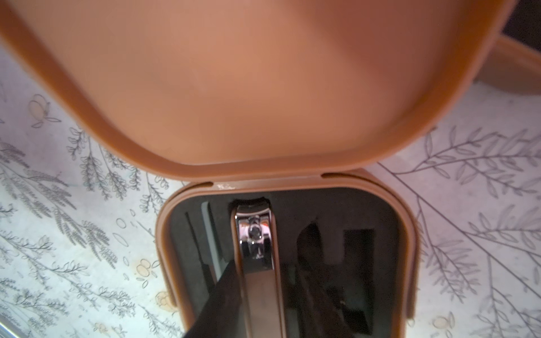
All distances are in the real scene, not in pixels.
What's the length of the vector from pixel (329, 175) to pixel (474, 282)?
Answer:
approx. 8.9 cm
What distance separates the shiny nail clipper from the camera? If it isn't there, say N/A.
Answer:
approx. 8.6 cm
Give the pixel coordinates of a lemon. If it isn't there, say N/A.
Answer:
N/A
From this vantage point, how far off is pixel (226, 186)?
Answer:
approx. 8.8 cm
